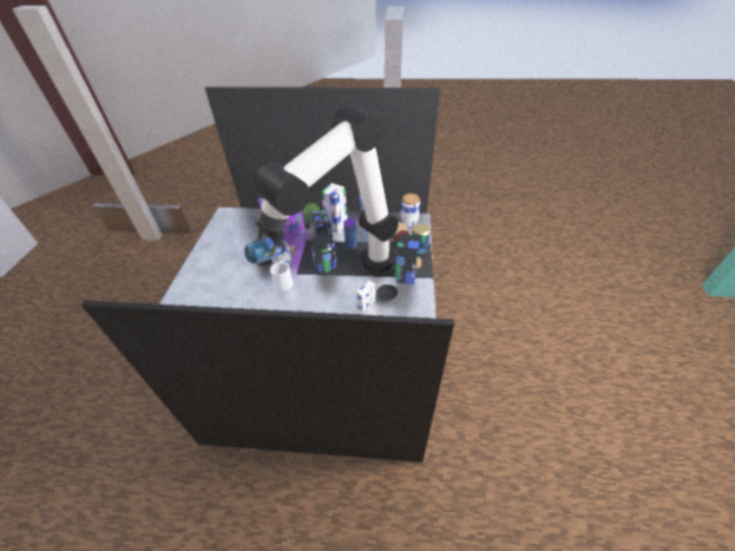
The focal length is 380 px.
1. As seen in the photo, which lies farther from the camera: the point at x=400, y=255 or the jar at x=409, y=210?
The jar at x=409, y=210
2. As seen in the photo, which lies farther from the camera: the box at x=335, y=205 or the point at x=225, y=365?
The box at x=335, y=205
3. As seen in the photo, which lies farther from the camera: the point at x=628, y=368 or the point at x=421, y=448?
The point at x=628, y=368
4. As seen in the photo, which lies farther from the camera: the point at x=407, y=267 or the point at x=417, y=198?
The point at x=417, y=198
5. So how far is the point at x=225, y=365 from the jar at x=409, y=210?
3.2 feet
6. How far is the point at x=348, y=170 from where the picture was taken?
6.5 feet
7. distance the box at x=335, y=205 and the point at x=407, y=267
1.4 feet
